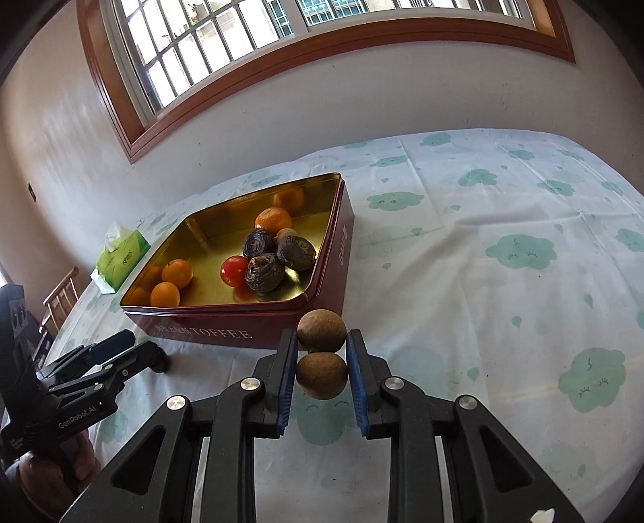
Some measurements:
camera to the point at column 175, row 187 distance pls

It's 766 mm away.

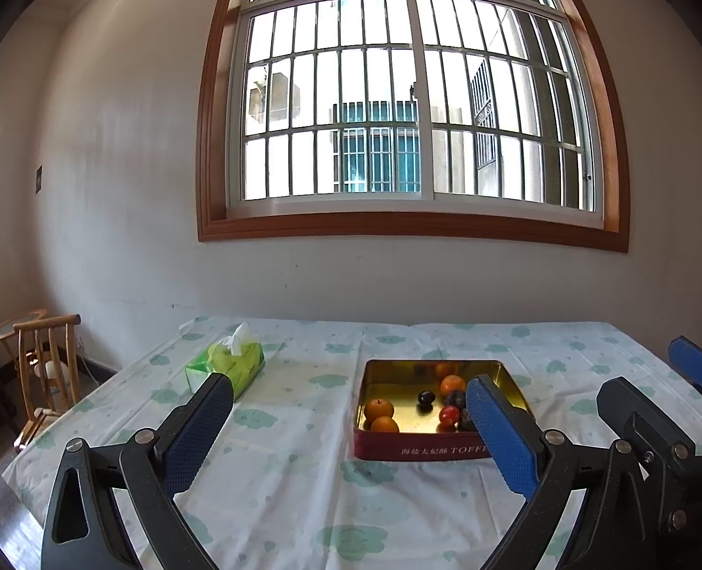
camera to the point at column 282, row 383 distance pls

It's 476 mm away.

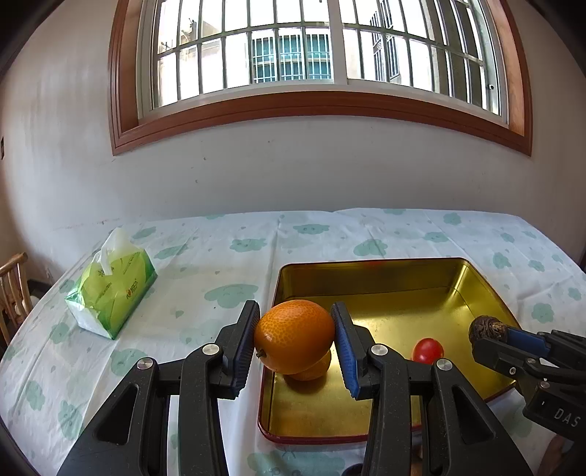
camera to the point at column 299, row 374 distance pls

It's 159 mm away.

